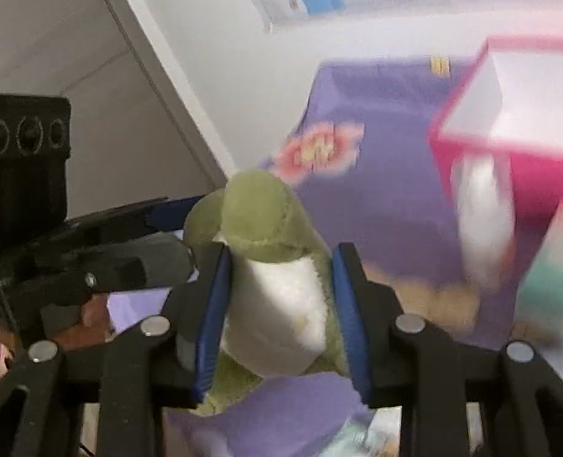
How far is the white bottle @ (482, 223) from me, looking through this camera? [cm] Leave out the unit.
23.9

Where along the depth axis is the spot at (48, 18), counting from the camera? [cm] Leave out the unit.
101.7

how far away is the spot at (542, 27) from the camera in this shot
[cm] Leave out the unit.
32.4

Of the spot at (338, 236) and the spot at (97, 64), which has the smaller depth?
spot at (338, 236)

How far from the white bottle @ (482, 223) is the spot at (87, 1)? [cm] Leave out the unit.
145.7

Tell me which of the spot at (87, 1) and the spot at (424, 8) is more distant from the lens.
spot at (87, 1)

The spot at (245, 359): less than 8 centimetres from camera?
no

